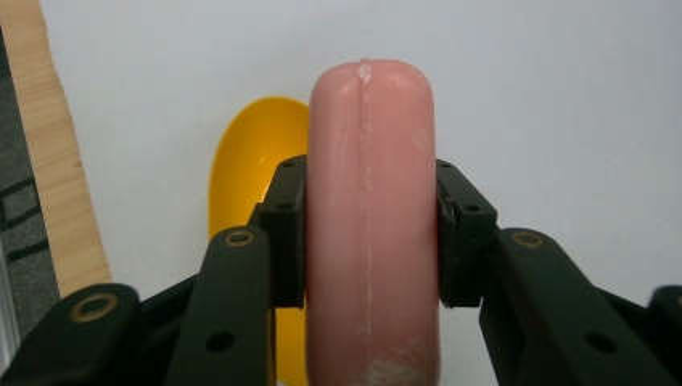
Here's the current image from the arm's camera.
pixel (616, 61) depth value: 9.0 in.
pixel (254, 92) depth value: 8.8 in.
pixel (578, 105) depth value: 8.7 in.
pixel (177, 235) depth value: 7.9 in.
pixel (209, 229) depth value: 5.8 in.
